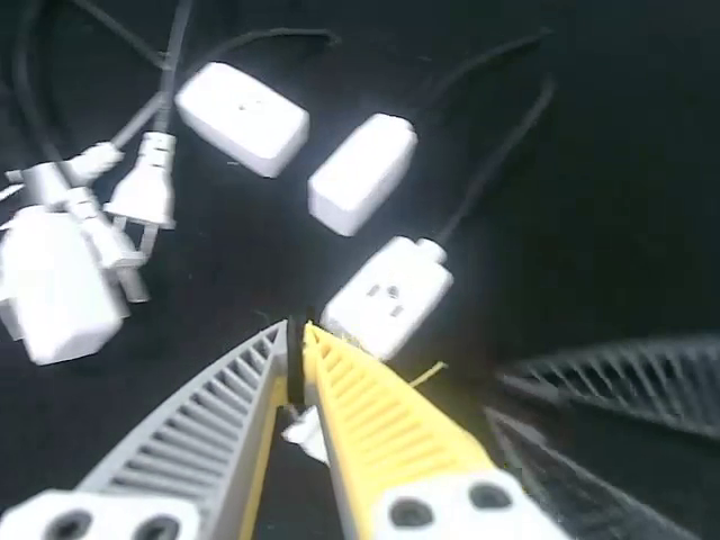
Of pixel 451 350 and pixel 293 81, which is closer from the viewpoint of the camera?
pixel 451 350

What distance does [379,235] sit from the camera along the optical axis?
0.226m

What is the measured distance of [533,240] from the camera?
0.778 ft

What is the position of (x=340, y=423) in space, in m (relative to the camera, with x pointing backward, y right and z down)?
(-0.089, -0.001, 0.028)

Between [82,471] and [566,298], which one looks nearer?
[82,471]

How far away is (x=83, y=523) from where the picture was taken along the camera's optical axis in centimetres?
6.8

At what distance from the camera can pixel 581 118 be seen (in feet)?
0.869

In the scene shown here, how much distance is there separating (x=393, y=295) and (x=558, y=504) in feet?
0.340

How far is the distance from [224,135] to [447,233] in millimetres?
104

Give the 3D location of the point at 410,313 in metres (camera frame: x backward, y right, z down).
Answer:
(-0.197, 0.024, 0.020)

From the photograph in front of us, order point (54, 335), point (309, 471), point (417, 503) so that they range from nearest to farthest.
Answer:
point (417, 503), point (54, 335), point (309, 471)

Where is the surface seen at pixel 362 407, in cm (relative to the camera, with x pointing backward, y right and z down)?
(-9.0, 0.3, 2.6)

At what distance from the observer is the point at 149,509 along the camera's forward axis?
68 mm

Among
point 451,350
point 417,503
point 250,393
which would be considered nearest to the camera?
point 417,503

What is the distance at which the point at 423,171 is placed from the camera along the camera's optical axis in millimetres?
240

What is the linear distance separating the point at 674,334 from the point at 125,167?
0.252 m

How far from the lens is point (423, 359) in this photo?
21.1 cm

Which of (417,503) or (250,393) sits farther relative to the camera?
(250,393)

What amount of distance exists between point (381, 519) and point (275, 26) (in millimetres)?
244

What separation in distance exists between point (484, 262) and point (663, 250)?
91 mm

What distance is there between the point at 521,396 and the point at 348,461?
0.060 metres

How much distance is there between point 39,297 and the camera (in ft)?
0.567

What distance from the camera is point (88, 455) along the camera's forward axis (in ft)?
0.596
